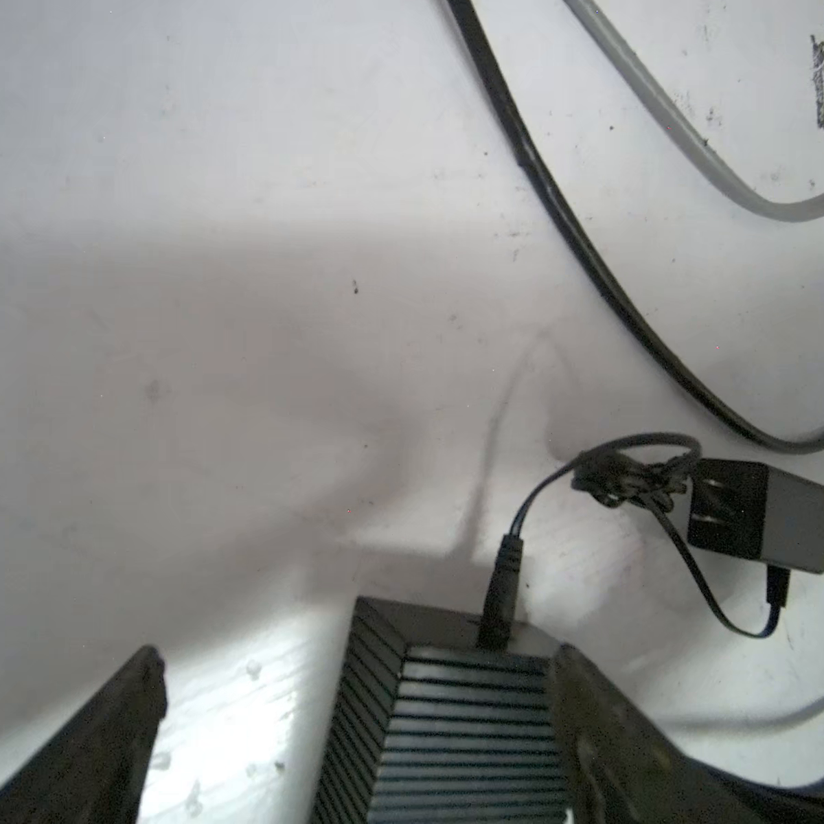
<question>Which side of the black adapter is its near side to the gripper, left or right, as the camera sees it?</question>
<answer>left</answer>
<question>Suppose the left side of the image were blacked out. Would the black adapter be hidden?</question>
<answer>no</answer>
